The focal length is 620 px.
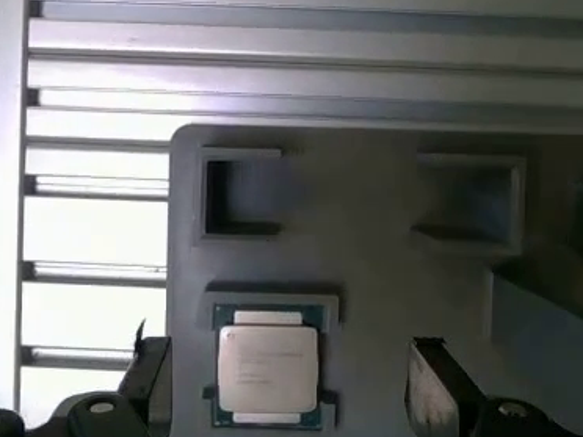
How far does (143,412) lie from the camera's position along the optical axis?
0.116 m

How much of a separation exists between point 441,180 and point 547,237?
2.13 inches

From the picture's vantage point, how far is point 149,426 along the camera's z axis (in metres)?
0.116

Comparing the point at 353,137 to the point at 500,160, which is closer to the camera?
the point at 500,160

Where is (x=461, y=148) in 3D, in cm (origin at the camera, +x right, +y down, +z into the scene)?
(7.4, -3.1, 27.7)

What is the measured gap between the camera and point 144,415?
4.56 inches

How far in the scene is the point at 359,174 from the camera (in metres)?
0.275

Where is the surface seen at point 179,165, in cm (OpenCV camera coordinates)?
(-4.9, -2.3, 26.9)

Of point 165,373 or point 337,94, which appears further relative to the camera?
point 337,94

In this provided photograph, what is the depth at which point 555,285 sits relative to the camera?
0.287 metres

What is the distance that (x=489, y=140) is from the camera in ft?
0.915

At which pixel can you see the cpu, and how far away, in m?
[268,368], 0.268 m

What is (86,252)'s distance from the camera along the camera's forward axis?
0.279 metres

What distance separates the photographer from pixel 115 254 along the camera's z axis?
0.918 ft

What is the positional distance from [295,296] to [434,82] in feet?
0.373

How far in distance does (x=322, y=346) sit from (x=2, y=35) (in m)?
0.201

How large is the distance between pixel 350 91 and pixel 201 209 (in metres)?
0.091

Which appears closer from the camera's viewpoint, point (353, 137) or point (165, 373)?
point (165, 373)
